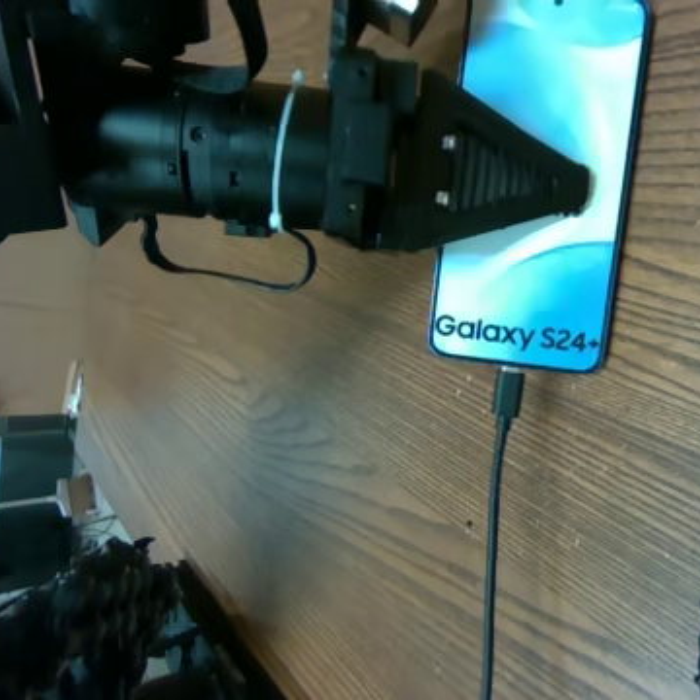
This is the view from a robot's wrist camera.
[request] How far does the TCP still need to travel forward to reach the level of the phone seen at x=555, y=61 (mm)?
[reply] 232 mm
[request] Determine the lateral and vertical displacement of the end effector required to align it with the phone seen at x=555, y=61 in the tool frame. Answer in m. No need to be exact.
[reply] Right by 0.05 m, then up by 0.07 m
